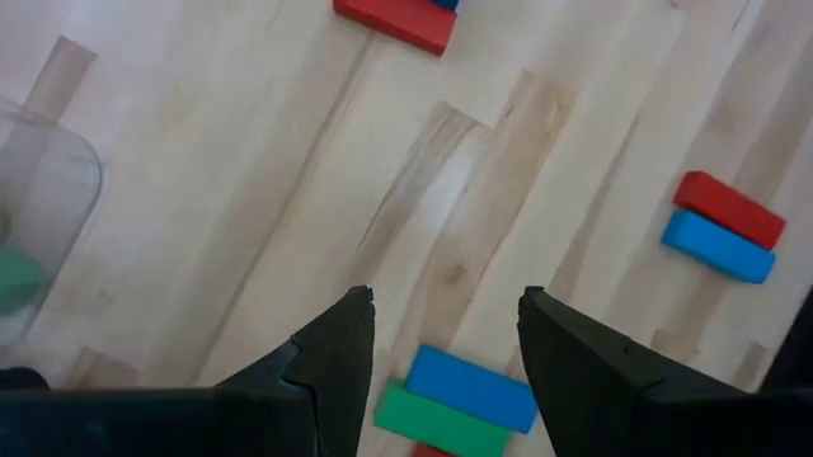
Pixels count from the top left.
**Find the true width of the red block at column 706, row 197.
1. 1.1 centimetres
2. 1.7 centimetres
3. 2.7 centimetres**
3

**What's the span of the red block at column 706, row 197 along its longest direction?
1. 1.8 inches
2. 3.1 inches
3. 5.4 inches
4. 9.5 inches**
2

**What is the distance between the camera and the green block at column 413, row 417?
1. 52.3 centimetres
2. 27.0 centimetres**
2

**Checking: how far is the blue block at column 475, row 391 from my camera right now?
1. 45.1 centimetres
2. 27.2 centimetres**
2

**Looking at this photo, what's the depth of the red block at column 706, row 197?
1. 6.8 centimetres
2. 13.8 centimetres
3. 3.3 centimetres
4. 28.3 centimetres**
4

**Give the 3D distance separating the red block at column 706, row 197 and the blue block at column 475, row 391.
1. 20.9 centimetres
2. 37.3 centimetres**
1

